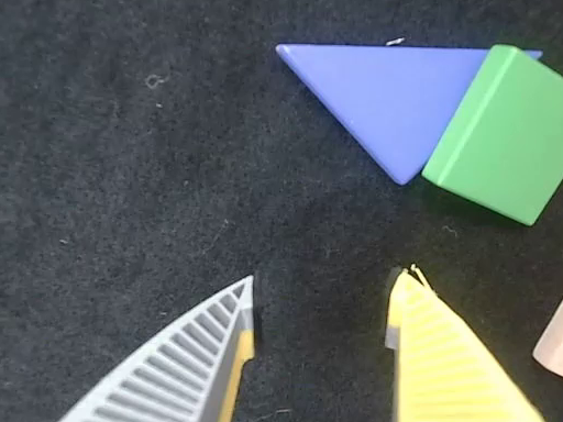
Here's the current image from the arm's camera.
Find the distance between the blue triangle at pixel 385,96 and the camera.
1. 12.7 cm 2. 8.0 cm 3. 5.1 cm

1. 12.7 cm

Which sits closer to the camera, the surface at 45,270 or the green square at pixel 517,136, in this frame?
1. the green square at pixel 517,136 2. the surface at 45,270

1. the green square at pixel 517,136

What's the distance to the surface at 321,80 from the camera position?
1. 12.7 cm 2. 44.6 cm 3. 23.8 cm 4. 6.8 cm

1. 12.7 cm

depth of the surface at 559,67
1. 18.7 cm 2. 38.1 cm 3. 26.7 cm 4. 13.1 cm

4. 13.1 cm

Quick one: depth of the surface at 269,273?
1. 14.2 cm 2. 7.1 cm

1. 14.2 cm

